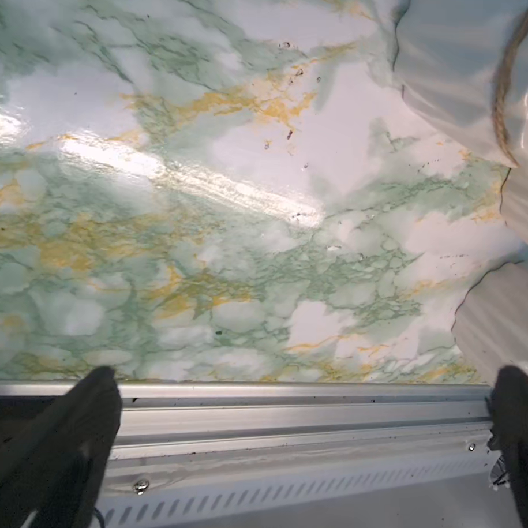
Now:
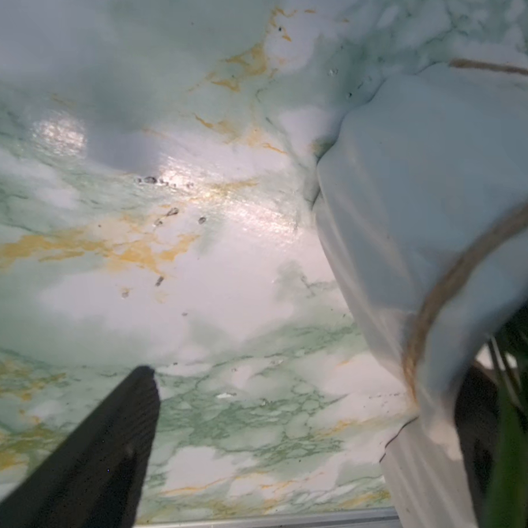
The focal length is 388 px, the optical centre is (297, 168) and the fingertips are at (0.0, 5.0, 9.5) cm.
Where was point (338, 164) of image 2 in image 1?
[413, 22]
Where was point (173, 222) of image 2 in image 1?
[300, 81]
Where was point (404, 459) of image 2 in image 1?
[475, 316]
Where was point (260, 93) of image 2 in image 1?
out of view
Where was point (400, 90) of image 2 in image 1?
out of view
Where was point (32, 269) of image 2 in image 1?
[208, 122]
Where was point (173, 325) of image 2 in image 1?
[298, 176]
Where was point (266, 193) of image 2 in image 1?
[361, 55]
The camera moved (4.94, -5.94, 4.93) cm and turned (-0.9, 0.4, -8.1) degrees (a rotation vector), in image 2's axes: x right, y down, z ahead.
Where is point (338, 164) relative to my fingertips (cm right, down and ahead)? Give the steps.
In image 1: (413, 22)
Lens distortion: small, but non-square pixels can throw off triangulation
Estimated depth ≈ 12.9 cm
Right of the camera = (x − centre x) × depth ÷ focal length = (338 − 297) × 12.9 ÷ 388 = 1.4 cm
Down from the camera = (y − centre y) × depth ÷ focal length = (164 − 168) × 12.9 ÷ 388 = -0.1 cm
From the fingertips = (right, down, depth) − fingertips = (1.4, -0.1, 12.9) − (0.0, 5.0, 9.5) = (1.4, -5.1, 3.4) cm
Would closing now pinch that exact spot? no
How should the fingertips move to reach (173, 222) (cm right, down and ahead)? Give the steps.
In image 1: (300, 81)
Lens distortion: small
With the camera's turn undone = (300, 81) rotated by (0.9, -0.4, 8.1) degrees = (310, 76)
Parallax in y = 76 − 222 = -146 px
Pixels from centre = 76 − 168 = -92 px
Depth = (focal length × move down − pixels from centre × move ahead) ÷ parallax = (388 × (-5.94) − (-92) × 4.93) ÷ (-146) = (-2304.72 − (-453.56)) ÷ (-146) = -1851.16 ÷ (-146) = 12.7 cm
Right of the camera = (x − centre x) × depth ÷ focal length = (173 − 297) × 12.7 ÷ 388 = -4.1 cm
Down from the camera = (y − centre y) × depth ÷ focal length = (222 − 168) × 12.7 ÷ 388 = 1.8 cm
From the fingertips = (right, down, depth) − fingertips = (-4.1, 1.8, 12.7) − (0.0, 5.0, 9.5) = (-4.1, -3.2, 3.2) cm
Would closing now pinch that exact spot? no
